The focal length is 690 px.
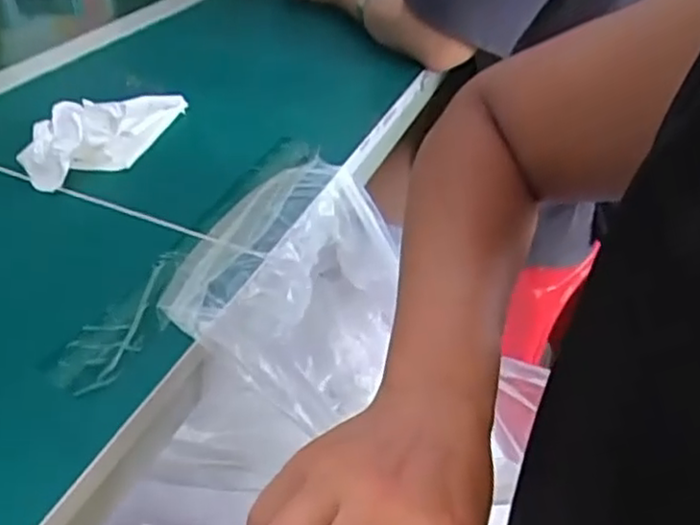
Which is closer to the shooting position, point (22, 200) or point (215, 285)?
point (215, 285)

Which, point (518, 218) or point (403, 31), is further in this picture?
point (403, 31)

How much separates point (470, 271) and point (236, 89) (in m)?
0.554

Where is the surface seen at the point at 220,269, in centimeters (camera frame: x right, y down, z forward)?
(-9.0, 0.5, 47.2)

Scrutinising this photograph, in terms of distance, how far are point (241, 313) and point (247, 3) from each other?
2.453ft

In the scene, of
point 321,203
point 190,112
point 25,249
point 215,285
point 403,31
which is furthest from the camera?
point 403,31

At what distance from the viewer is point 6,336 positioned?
497mm

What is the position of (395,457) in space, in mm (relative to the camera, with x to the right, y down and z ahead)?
(18, 81, 289)

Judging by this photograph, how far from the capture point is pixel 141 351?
0.407 metres

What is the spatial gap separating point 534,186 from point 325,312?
553 millimetres

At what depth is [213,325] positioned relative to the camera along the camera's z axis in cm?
43.3

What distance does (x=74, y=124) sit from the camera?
0.537 meters

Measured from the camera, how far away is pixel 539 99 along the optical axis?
0.415 metres

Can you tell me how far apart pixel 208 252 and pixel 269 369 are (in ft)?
0.323

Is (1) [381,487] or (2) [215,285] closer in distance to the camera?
(1) [381,487]

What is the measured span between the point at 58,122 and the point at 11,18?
25.12 inches

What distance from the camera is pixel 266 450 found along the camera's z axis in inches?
21.24

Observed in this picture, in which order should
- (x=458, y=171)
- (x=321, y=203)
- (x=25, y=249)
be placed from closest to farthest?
(x=458, y=171) → (x=25, y=249) → (x=321, y=203)

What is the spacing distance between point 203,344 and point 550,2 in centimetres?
63.4

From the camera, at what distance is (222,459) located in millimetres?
533

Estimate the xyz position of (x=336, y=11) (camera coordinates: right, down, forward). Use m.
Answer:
(-0.019, -0.345, 0.950)

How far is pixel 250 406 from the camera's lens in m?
0.543

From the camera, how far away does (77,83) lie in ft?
2.430
